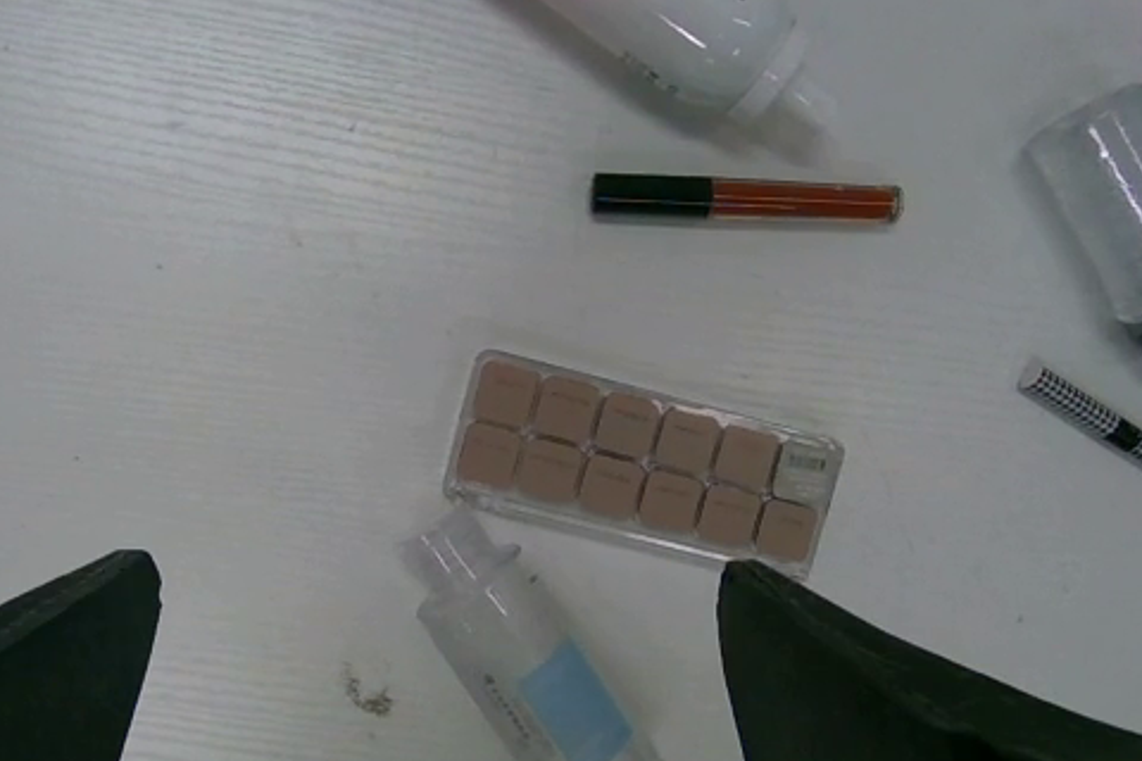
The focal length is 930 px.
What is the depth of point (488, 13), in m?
0.301
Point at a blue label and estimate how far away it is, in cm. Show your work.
Location: (562, 690)
Opposite edges: (546, 731), (605, 691)
Size in the image = √((605 - 546)² + (731 - 691)²) = 71 px
Physical size ≈ 2.2 cm
Depth = focal length · physical size / size in the image = 930 · 2.2 / 71 = 28.8 cm
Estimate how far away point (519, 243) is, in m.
0.309
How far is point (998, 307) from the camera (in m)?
0.321
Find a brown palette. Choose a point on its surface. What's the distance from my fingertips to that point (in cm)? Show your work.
Where the fingertips would meet: at (432, 574), depth ≈ 14.9 cm
Brown palette: at (567, 448), depth ≈ 30.5 cm
Ahead = object depth - fingertip depth = 30.5 - 14.9 = 15.6 cm
Right of the fingertips ≈ 3.8 cm
Down from the fingertips ≈ -2.4 cm
Straight-line distance = √(ahead² + right² + down²) = √(15.6² + 3.8² + (-2.4)²) = 16.2 cm
